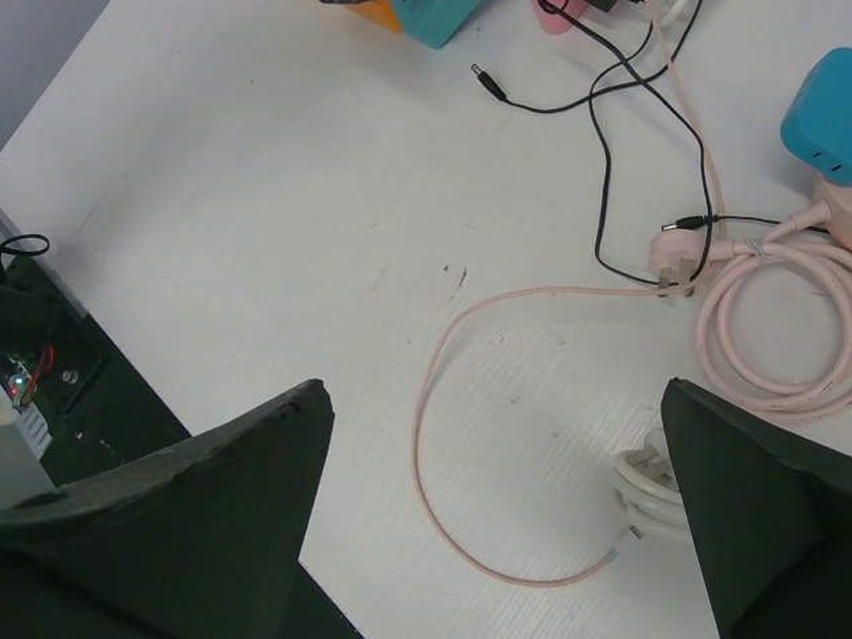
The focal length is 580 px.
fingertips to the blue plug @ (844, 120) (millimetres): 265
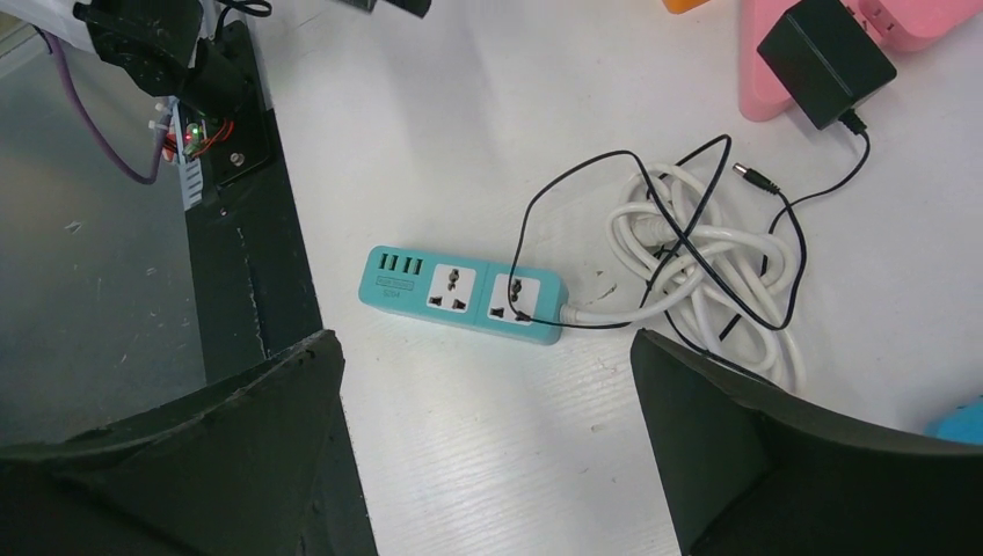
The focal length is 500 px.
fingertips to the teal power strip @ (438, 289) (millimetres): 230
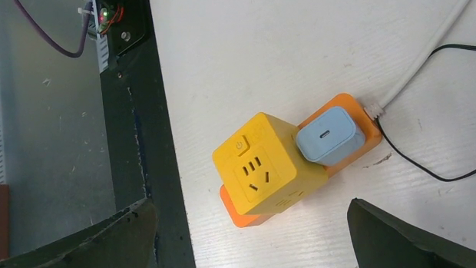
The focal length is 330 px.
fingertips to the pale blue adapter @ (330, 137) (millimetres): 108
